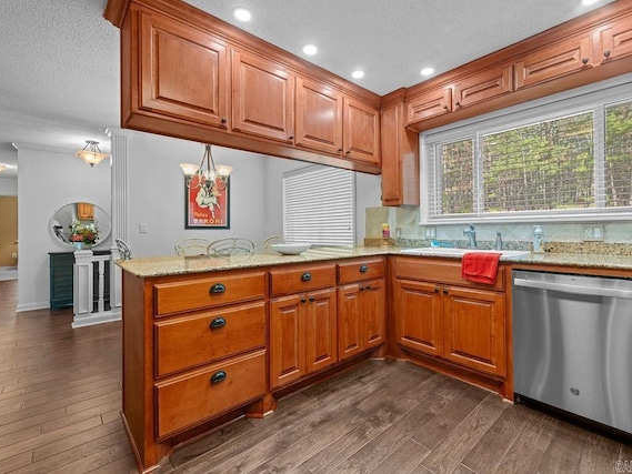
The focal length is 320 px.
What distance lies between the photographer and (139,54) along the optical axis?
5.84 feet

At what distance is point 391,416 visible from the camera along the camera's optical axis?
1.88 m

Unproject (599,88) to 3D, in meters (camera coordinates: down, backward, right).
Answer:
(-1.05, -2.14, 2.00)

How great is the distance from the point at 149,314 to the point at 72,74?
8.42 ft

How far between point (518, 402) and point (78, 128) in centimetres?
548

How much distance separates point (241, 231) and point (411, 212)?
10.0 ft

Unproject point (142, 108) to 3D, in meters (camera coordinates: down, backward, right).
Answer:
(-0.71, -1.79, -0.96)

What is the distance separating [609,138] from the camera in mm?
2134

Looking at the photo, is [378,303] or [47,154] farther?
[47,154]

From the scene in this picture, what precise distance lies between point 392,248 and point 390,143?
106 cm

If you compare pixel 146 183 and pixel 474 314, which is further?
pixel 146 183

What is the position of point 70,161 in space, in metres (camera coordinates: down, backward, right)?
(-1.23, -5.35, -4.00)

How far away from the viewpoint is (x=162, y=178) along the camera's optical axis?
458 cm

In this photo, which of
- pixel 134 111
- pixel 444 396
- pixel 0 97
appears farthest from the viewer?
pixel 0 97

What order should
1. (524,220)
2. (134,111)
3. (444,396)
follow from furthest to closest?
(524,220)
(444,396)
(134,111)

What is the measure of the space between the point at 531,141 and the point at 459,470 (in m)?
2.44

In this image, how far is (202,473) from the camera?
1503 mm

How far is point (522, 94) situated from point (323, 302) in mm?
2171

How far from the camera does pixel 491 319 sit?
2076 millimetres

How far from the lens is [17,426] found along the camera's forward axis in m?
1.91

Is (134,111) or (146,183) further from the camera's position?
(146,183)

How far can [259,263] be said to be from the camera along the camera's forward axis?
1.91 meters

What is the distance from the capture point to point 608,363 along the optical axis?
62.8 inches
